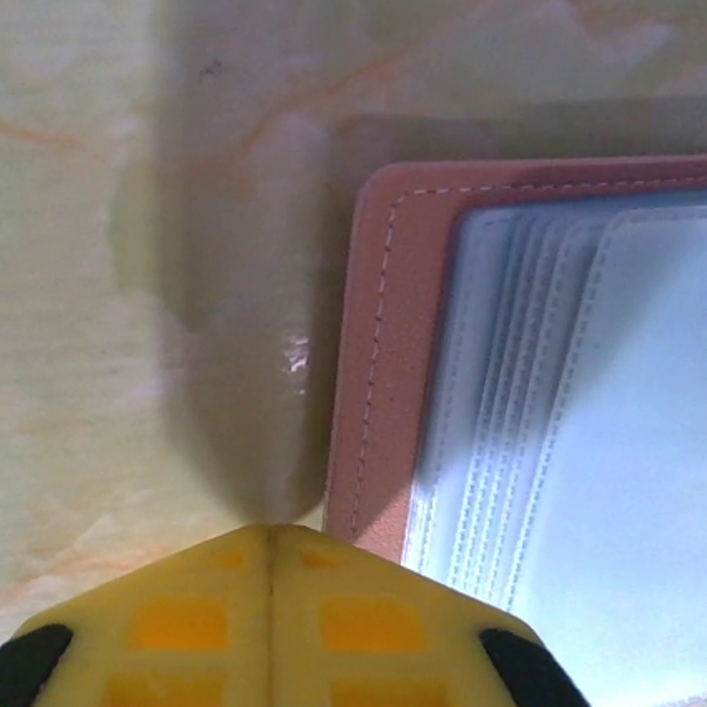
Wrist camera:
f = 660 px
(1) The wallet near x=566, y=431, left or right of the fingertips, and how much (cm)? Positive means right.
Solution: 3.9
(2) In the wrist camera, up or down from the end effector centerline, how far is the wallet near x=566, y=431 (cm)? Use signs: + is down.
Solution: -1.7
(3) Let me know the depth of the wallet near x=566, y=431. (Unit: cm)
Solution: 8.7
